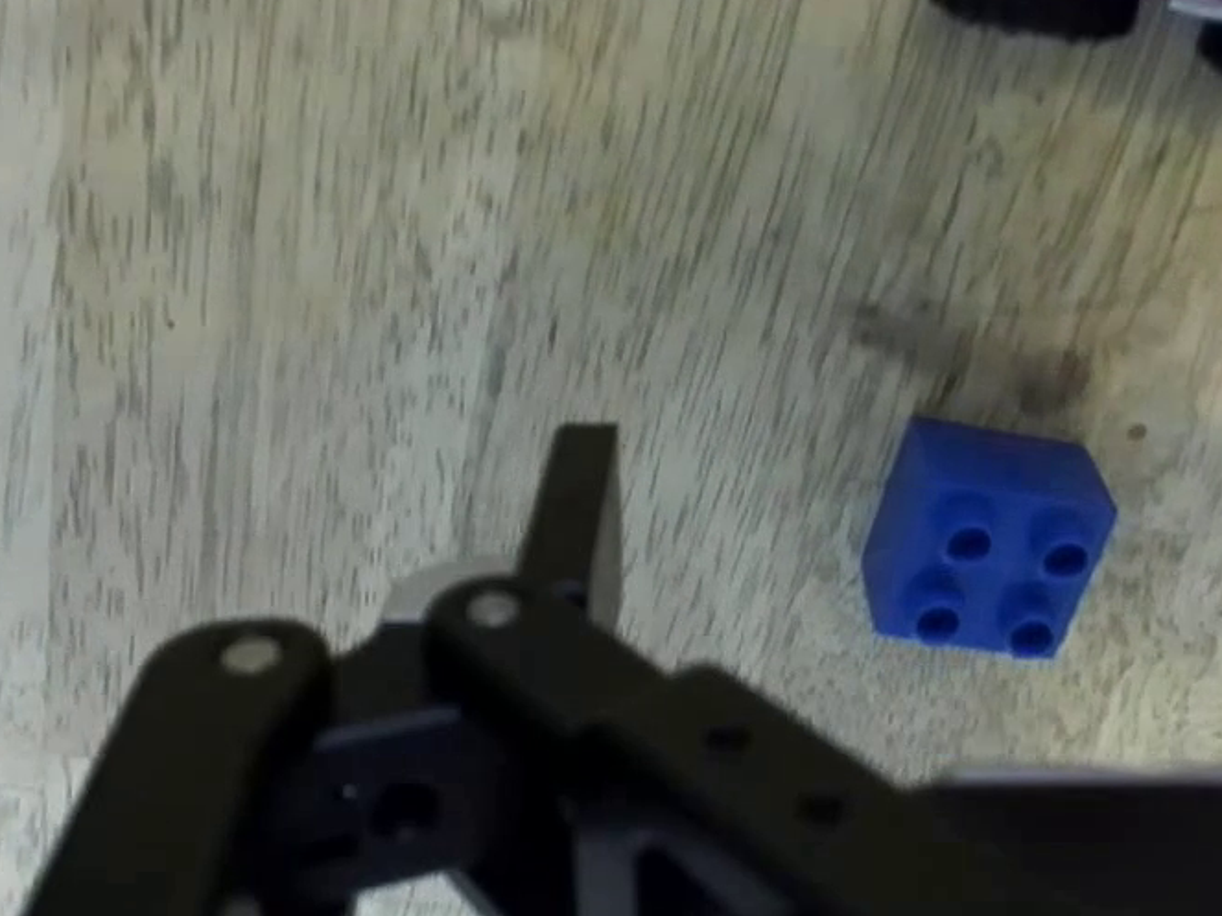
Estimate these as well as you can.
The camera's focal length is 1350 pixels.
Hey, how wide's the small blue studded block, in centimetres?
Answer:
About 3.7 cm, judging by the image.
How far does the small blue studded block lie from the point of view of this shot, in centimetres?
Answer:
Estimated at 21.0 cm.
